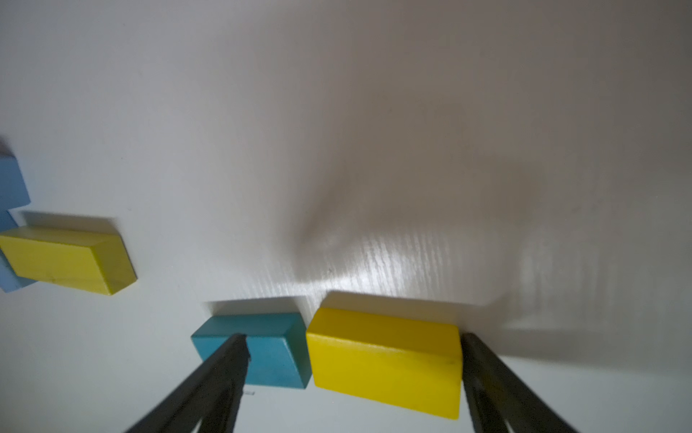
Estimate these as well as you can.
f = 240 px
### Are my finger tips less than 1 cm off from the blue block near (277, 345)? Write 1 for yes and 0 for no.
0

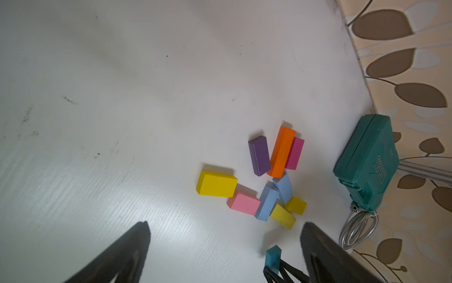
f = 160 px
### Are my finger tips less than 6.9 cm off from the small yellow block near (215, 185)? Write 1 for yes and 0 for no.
0

